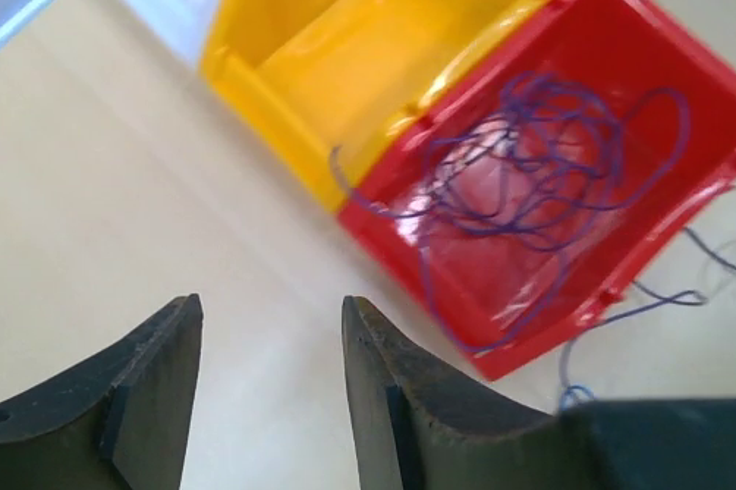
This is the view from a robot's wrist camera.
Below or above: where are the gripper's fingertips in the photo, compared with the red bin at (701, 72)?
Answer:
below
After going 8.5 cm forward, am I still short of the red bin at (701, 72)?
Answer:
yes
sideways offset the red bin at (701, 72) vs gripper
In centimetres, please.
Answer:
20 cm right
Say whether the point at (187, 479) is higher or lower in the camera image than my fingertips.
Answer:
lower
